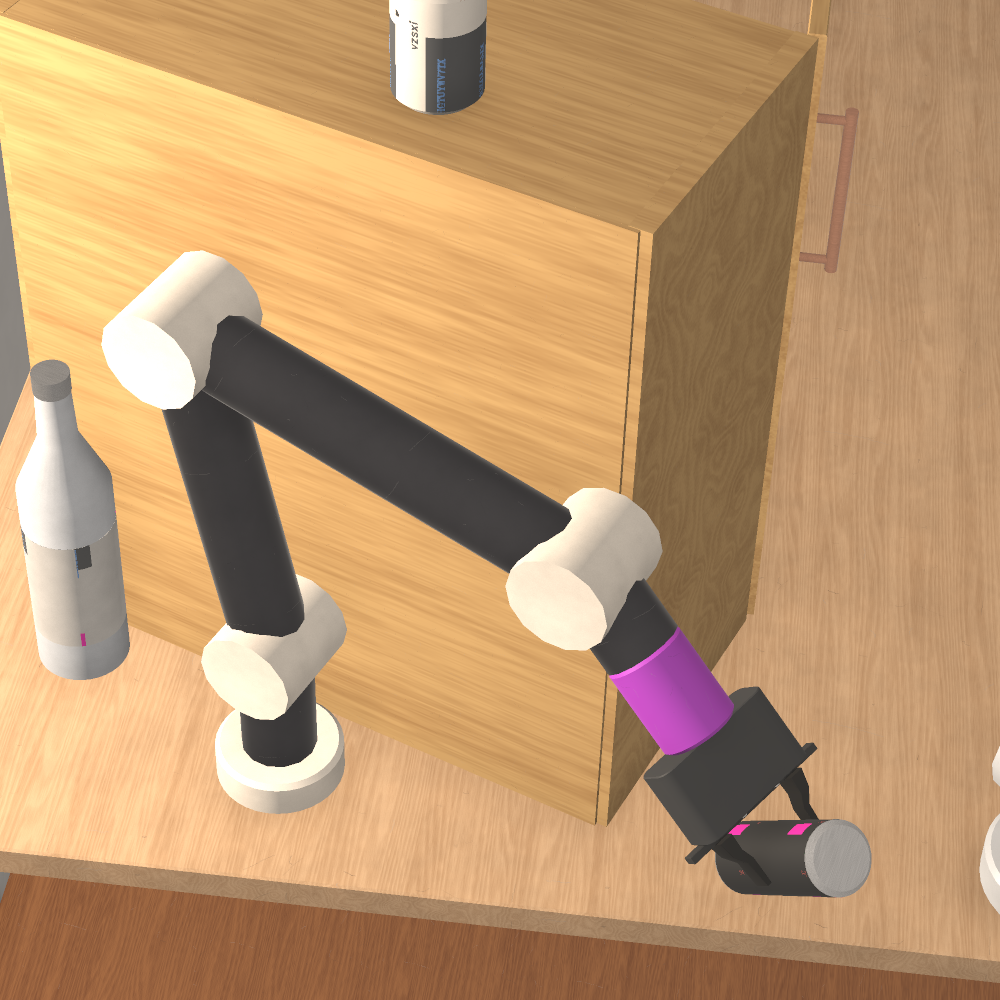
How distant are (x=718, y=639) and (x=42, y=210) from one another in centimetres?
65.9

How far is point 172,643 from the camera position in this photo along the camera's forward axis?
7.113 ft

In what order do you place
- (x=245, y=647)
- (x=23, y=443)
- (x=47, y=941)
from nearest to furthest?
(x=245, y=647) < (x=23, y=443) < (x=47, y=941)

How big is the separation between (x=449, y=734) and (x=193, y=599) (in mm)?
244

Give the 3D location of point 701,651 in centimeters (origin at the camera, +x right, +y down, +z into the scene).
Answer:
(16.5, 12.4, 210.7)

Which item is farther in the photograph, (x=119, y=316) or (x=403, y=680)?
(x=403, y=680)

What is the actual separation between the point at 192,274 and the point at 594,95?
0.996 ft

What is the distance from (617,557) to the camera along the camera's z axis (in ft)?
5.735

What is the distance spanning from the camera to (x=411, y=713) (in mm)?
2063

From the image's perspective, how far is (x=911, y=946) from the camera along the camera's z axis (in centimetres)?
195.4

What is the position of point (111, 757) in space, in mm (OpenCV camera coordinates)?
(-313, 207, 2074)

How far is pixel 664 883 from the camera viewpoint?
1993 millimetres

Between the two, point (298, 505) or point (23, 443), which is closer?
point (298, 505)

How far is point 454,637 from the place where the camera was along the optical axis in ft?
6.486

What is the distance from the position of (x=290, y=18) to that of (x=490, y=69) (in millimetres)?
153

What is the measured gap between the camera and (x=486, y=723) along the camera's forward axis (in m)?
2.022

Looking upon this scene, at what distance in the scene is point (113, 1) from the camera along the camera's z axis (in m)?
1.823
